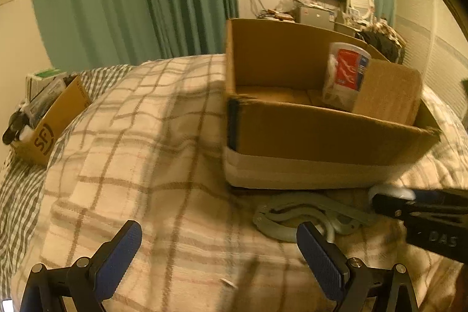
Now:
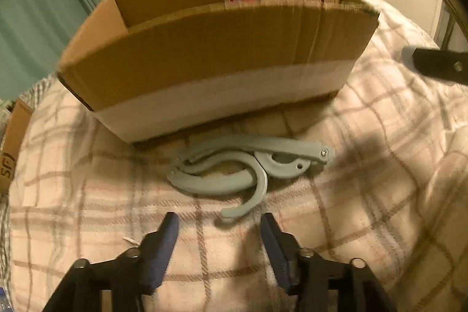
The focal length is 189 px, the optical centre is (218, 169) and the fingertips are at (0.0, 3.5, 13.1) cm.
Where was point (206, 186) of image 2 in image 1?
[286, 233]
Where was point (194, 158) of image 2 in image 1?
[279, 207]
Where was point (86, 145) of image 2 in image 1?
[181, 170]
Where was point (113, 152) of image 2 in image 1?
[213, 188]
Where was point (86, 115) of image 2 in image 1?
[172, 134]
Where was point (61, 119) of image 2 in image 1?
[140, 125]
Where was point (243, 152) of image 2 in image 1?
[318, 210]
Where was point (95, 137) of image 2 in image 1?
[195, 166]
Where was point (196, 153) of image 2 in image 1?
[282, 204]
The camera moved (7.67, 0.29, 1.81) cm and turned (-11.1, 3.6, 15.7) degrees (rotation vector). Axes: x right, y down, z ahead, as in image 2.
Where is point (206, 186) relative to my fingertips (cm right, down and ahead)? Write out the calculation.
In image 1: (286, 233)
Lens distortion: too large to triangulate
Depth ~ 13.8 cm
Right of the camera = (x - centre x) * depth / focal length = (206 - 218) * 13.8 / 189 = -0.9 cm
Down from the camera = (y - centre y) * depth / focal length = (186 - 169) * 13.8 / 189 = 1.2 cm
From the fingertips = (right, down, depth) - fingertips = (-0.9, 1.2, 13.8) - (0.0, 3.5, 13.1) = (-0.9, -2.3, 0.7) cm
Between the fingers? no
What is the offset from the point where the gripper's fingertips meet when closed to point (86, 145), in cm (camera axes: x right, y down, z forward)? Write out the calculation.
In image 1: (181, 170)
Lens distortion: too large to triangulate
Depth ~ 14.5 cm
Right of the camera ~ -12.4 cm
Down from the camera ~ -2.3 cm
From the fingertips = (right, down, depth) - fingertips = (-12.4, -2.3, 14.5) - (0.0, 3.5, 13.1) = (-12.4, -5.8, 1.4) cm
Between the fingers? no
